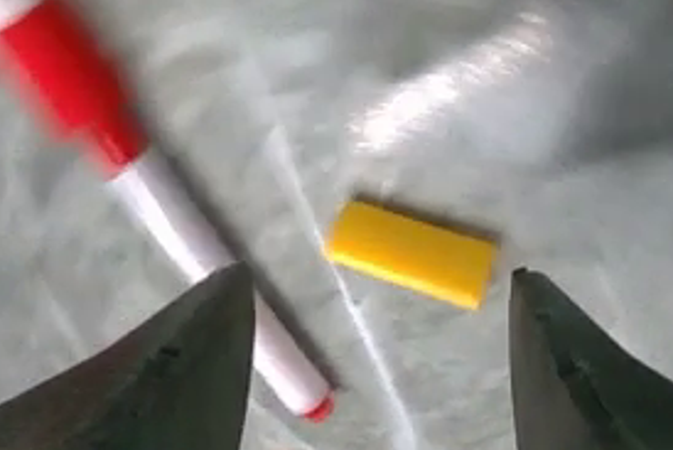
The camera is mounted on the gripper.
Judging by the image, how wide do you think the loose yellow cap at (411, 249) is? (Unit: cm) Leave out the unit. 1.2
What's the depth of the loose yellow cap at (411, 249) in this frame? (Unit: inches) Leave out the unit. 7.0
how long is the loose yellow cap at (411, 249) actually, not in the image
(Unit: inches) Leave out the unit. 1.2
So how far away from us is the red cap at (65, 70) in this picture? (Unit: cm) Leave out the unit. 17.2
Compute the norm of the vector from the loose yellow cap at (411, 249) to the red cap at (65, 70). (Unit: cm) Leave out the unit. 7.0
